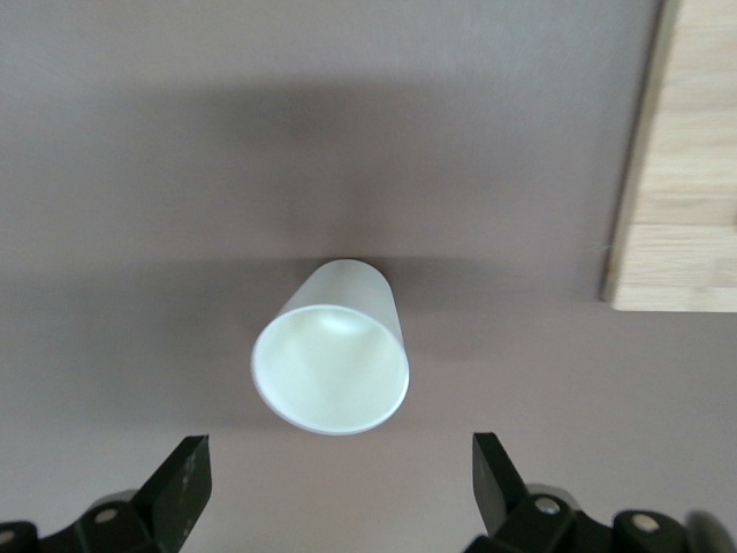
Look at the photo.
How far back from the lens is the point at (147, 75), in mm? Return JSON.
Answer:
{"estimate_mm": 238}
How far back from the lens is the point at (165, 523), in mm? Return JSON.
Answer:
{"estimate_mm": 116}
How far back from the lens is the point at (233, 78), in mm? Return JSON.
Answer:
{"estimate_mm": 236}
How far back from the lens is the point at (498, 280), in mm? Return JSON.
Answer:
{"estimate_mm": 275}
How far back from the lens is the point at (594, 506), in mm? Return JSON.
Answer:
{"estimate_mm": 351}
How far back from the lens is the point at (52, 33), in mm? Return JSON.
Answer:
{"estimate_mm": 233}
